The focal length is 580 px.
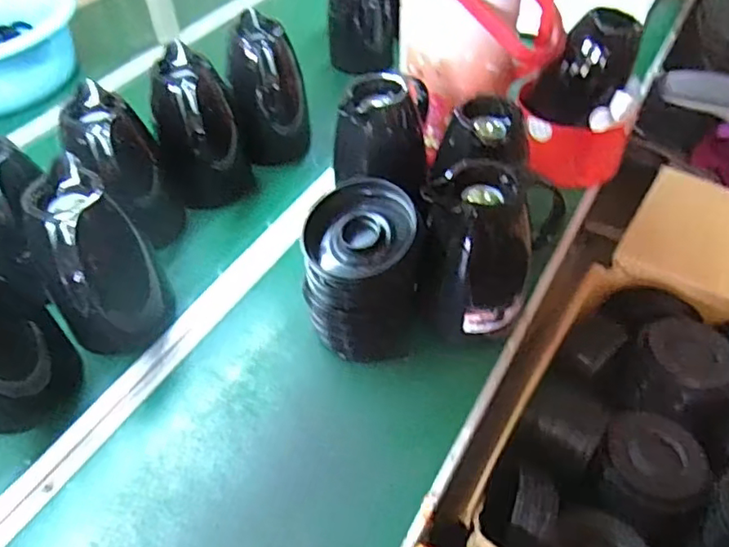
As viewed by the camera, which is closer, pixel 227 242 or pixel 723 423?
pixel 723 423

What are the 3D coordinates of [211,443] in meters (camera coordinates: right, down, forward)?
(-0.163, 0.181, 0.619)

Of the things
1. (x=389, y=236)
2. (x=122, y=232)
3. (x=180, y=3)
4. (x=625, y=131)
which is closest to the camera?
(x=389, y=236)

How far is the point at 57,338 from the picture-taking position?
66.7 cm

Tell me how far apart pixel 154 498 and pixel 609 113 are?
74.7 cm

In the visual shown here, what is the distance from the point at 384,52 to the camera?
112.1cm

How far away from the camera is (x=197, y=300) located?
747mm

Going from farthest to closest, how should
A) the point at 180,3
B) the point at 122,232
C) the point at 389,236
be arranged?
the point at 180,3 → the point at 122,232 → the point at 389,236

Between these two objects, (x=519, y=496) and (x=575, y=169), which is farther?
(x=575, y=169)

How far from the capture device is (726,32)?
4.213 feet

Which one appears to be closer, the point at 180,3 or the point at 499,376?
the point at 499,376

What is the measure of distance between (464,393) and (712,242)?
45.3 cm

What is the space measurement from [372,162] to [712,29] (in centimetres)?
103.1

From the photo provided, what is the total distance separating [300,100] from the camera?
92.9 cm

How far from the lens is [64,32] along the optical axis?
1115 millimetres

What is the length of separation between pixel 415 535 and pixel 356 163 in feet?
1.448

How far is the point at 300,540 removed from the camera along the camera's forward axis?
1.849ft

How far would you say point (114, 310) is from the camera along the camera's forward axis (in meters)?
0.688

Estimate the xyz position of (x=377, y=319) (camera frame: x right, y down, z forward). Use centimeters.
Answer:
(1.5, 5.5, 69.5)

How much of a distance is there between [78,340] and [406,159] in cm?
45.2

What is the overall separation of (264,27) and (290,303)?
43.0cm

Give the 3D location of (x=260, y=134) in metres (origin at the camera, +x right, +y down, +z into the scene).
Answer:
(-0.159, -0.214, 0.896)

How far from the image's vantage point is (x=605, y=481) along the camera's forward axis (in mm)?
676
